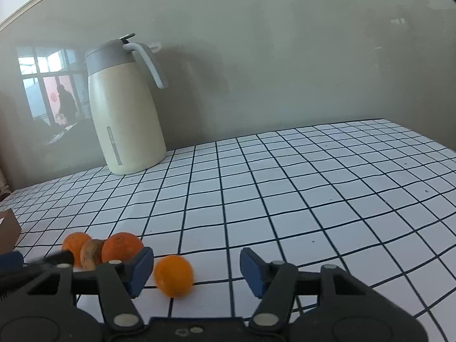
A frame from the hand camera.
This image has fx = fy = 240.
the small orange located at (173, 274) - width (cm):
3
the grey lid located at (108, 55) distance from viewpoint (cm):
36
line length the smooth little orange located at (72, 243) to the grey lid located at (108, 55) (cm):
35
